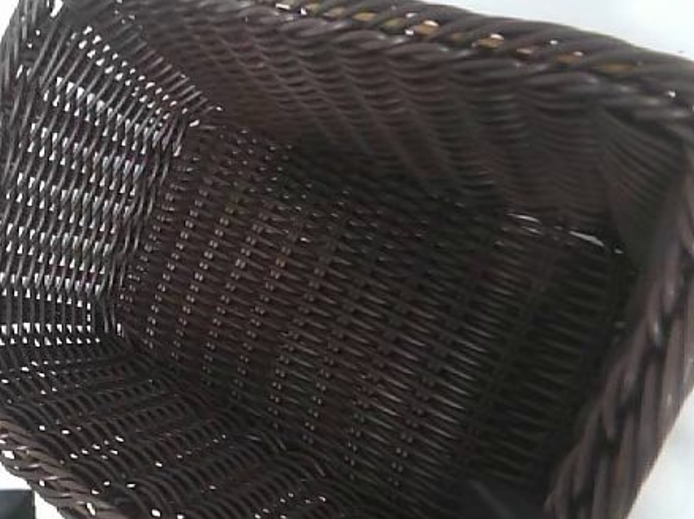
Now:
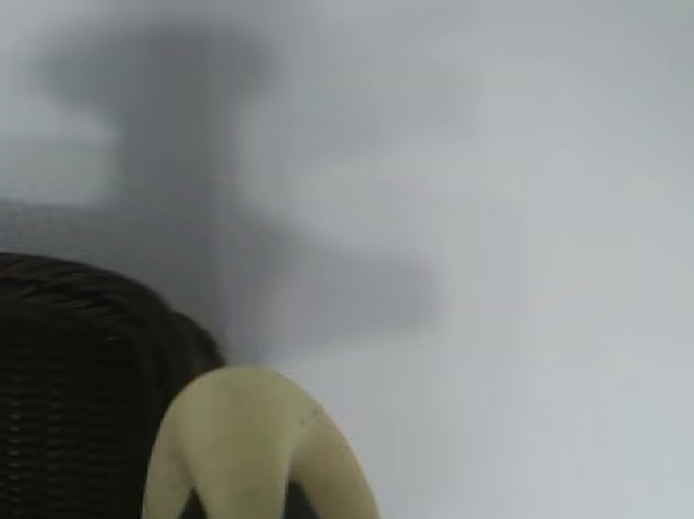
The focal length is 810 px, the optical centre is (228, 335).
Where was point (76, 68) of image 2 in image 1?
out of view
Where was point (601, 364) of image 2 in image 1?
out of view
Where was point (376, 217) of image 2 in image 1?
out of view
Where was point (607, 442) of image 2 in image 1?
out of view
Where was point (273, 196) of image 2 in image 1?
out of view
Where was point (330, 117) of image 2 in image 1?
out of view
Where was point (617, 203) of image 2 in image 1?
out of view
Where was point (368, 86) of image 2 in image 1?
out of view
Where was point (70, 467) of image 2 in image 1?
[399, 361]
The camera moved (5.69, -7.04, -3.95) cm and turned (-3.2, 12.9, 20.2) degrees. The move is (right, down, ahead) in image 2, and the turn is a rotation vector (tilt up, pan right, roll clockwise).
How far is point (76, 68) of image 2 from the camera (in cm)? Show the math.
Match in image 1: out of view, so can't triangulate
Estimated depth ≈ 33.2 cm
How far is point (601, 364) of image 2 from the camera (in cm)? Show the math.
Match in image 1: out of view, so can't triangulate
Estimated depth ≈ 28.7 cm
